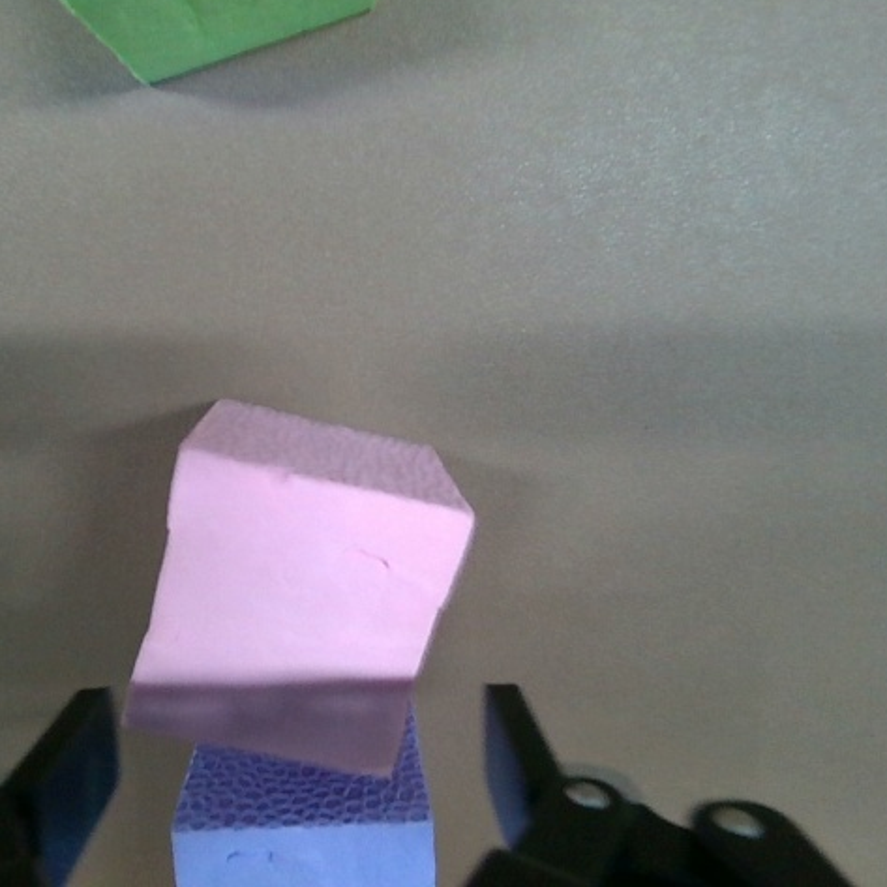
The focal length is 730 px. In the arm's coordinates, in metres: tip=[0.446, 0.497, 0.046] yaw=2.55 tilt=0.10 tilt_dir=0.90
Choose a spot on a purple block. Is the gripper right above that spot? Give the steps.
Purple block: at (300, 820)
Spot straight below the gripper: (302, 704)
Gap right in the image: about 0.002 m
Gap up in the image: about -0.008 m
Image right, in the arm's axes = (cos(yaw), sin(yaw)) = (cos(2.55), sin(2.55)) = (-0.830, 0.558)
Image up, in the arm's axes = (-sin(yaw), cos(yaw)) = (-0.558, -0.830)
Move = gap right * image right + gap up * image up = 0.002 * (-0.830, 0.558) + (-0.008) * (-0.558, -0.830) = (0.003, 0.008) m
Goal = tip + move = (0.446, 0.497) + (0.003, 0.008) = (0.449, 0.505) m
Distance to move = sqrt(0.003^2 + 0.008^2) = 0.009 m
Lined up (within 0.02 m)? 0.009 < 0.02, so yes
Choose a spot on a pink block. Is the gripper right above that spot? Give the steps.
Pink block: at (304, 584)
Spot straight below the gripper: (302, 704)
Gap right in the image: about 0.004 m
Gap up in the image: about 0.039 m
Image right, in the arm's axes = (cos(yaw), sin(yaw)) = (cos(2.55), sin(2.55)) = (-0.830, 0.558)
Image up, in the arm's axes = (-sin(yaw), cos(yaw)) = (-0.558, -0.830)
Move = gap right * image right + gap up * image up = 0.004 * (-0.830, 0.558) + 0.039 * (-0.558, -0.830) = (-0.025, -0.030) m
Goal = tip + move = (0.446, 0.497) + (-0.025, -0.030) = (0.421, 0.467) m
Distance to move = sqrt((-0.025)^2 + (-0.030)^2) = 0.039 m
Lined up (within 0.02 m)? 0.039 >= 0.02, so no
